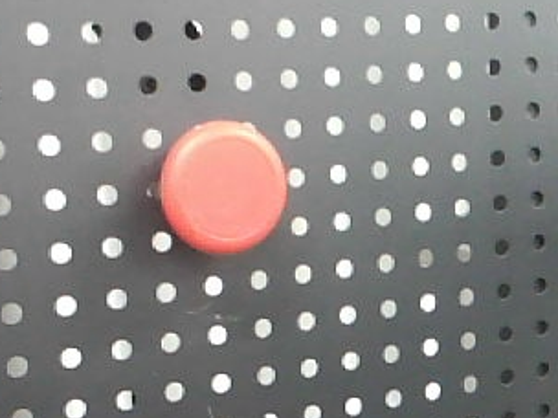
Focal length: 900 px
Edge to edge, the red button spans 38mm.
The red button sits 261mm from the camera.
